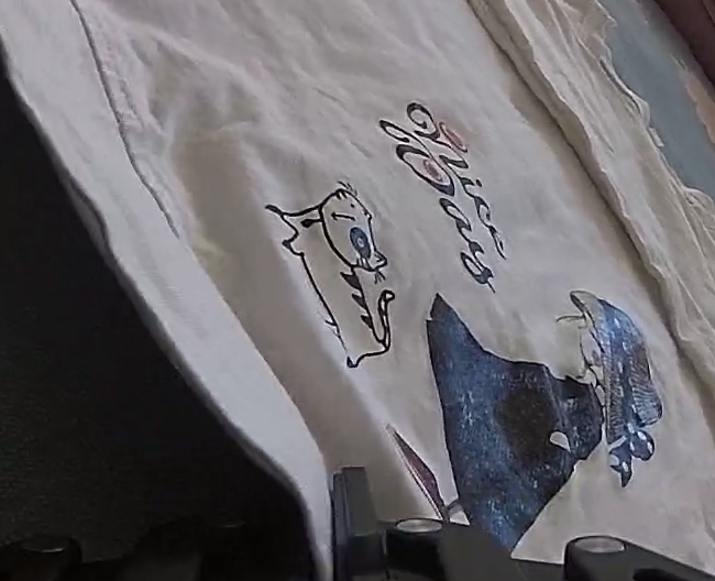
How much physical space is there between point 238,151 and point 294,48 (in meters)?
0.066

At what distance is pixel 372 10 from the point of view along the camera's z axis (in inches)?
12.11

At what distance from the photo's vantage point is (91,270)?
158 mm

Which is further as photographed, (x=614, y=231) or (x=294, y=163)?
(x=614, y=231)

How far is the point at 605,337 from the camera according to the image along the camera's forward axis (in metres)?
0.302

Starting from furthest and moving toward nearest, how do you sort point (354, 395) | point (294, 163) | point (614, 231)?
point (614, 231) > point (294, 163) > point (354, 395)

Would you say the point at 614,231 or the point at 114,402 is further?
the point at 614,231

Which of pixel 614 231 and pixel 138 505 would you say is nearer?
pixel 138 505

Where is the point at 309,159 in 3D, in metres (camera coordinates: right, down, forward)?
(-0.013, -0.036, 0.223)

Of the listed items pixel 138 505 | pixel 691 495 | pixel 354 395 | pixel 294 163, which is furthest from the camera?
pixel 691 495

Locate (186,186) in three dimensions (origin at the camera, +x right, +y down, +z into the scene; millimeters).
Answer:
(-39, -24, 185)

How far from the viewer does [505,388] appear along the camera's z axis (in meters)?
0.239

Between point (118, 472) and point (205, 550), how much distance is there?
57 mm

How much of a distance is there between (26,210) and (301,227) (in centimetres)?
7.5

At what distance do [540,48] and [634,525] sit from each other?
283mm

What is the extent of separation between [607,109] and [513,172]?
181 mm

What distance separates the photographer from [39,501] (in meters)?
0.129

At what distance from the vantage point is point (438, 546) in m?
0.095

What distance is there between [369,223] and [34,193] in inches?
3.90

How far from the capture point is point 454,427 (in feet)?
0.702

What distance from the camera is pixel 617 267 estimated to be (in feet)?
1.186

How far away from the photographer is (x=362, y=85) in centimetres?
27.3

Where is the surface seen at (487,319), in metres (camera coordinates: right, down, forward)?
(0.040, 0.009, 0.248)
